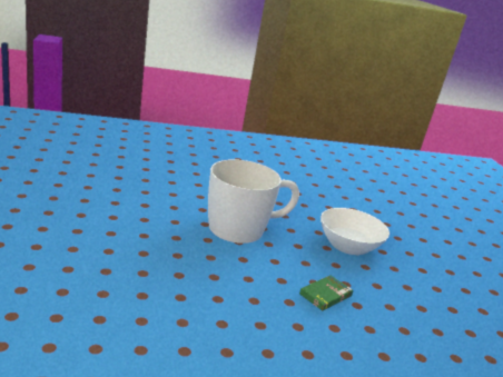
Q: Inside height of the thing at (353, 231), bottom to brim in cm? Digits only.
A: 2.4
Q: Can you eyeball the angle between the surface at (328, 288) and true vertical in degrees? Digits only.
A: 90
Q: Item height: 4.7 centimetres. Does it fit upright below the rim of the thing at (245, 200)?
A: yes
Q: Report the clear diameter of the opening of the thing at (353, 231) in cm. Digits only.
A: 9.0
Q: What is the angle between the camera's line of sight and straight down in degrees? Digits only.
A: 65
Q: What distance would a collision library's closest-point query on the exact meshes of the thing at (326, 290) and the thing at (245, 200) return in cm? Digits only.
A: 10.6
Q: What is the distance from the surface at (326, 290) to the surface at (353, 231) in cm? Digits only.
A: 16.7
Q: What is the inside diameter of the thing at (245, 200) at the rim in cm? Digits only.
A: 8.9
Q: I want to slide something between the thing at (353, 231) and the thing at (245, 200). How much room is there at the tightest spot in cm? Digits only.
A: 3.7
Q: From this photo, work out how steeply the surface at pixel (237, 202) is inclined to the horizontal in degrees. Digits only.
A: 87
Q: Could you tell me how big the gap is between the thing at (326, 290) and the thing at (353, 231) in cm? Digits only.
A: 6.3
